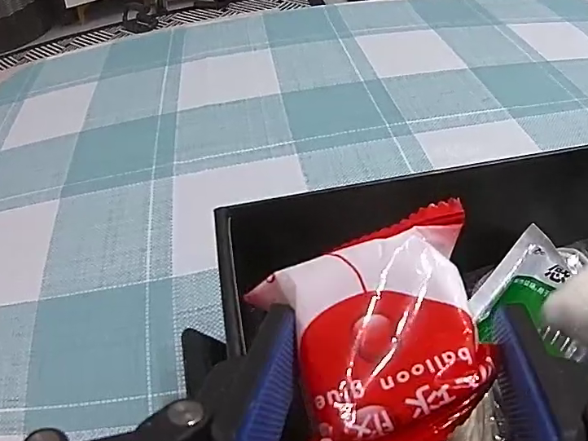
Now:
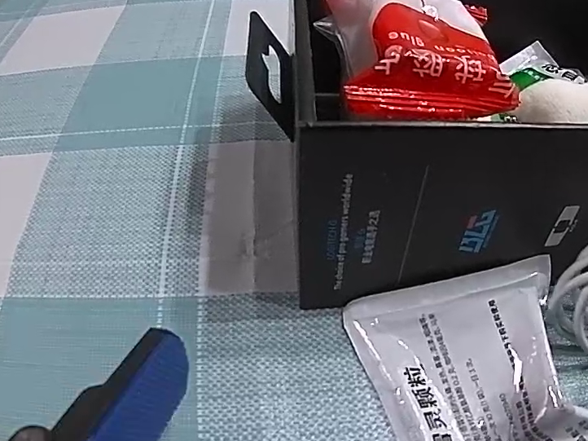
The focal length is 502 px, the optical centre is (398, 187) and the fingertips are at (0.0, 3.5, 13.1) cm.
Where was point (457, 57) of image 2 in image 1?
[413, 391]
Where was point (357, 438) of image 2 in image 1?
out of view
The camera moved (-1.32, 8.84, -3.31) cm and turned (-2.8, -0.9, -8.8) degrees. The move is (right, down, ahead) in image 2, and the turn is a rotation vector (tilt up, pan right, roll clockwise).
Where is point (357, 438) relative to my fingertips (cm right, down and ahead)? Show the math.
Same point in image 1: out of view, so can't triangulate
Depth by eye ~ 13.1 cm
Right of the camera ~ -1.2 cm
Down from the camera ~ 7.2 cm
Offset = (right, down, depth) - fingertips = (-1.2, 7.2, 13.1) - (0.0, 3.5, 13.1) = (-1.2, 3.7, 0.0) cm
Is that point where the fingertips would close? no
